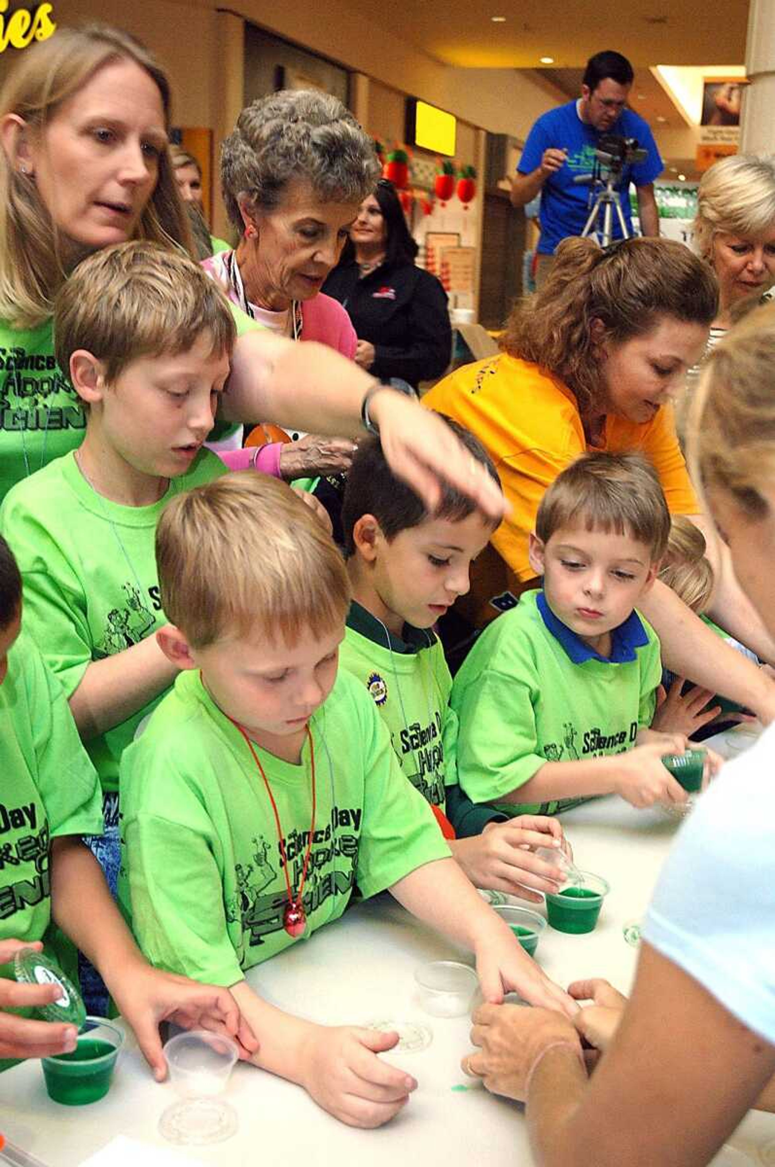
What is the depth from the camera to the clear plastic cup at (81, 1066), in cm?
121.8
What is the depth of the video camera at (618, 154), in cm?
611.7
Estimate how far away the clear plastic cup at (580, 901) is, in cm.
164.6
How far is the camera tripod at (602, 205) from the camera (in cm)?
617.2
